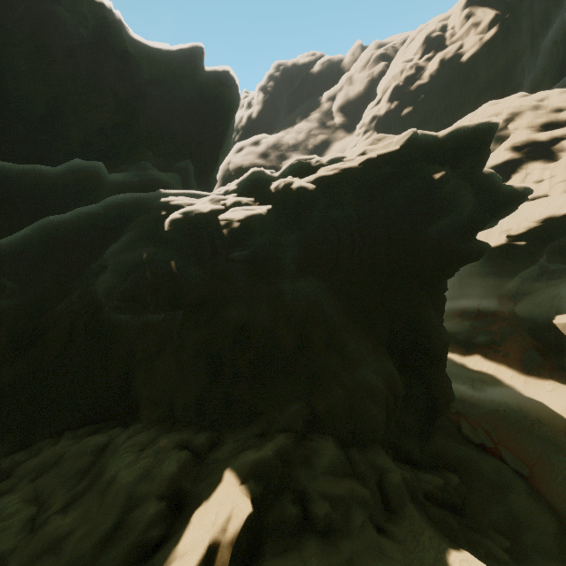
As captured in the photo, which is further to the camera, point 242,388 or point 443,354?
point 443,354

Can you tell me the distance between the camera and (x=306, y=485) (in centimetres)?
796

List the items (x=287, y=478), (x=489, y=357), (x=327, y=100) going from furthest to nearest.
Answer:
(x=327, y=100)
(x=489, y=357)
(x=287, y=478)

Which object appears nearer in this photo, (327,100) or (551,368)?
(551,368)

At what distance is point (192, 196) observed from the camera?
15531 mm

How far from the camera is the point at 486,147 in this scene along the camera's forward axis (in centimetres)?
1395

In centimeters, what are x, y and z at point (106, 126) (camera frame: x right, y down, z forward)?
(-1952, -1737, 3131)

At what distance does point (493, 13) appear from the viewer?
4272 centimetres

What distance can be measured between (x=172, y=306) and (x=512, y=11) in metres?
64.4

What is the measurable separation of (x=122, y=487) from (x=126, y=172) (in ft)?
85.1

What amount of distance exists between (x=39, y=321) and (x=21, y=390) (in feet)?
9.32

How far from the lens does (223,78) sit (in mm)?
38688

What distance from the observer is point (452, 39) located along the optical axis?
47656 mm

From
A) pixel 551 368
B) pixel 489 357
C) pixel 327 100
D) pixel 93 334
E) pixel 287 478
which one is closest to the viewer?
pixel 287 478

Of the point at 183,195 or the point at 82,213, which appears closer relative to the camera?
the point at 82,213

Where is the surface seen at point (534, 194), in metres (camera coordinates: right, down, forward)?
(24.32, -8.59, 27.36)

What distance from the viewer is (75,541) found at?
676 centimetres

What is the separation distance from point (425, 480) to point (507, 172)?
34.0 metres

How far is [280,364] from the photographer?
1110cm

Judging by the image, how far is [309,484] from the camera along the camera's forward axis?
8008 mm

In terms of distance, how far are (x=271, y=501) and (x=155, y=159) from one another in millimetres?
35167

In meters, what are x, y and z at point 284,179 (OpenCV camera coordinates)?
(0.06, -5.04, 13.85)

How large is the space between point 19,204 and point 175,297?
13719mm
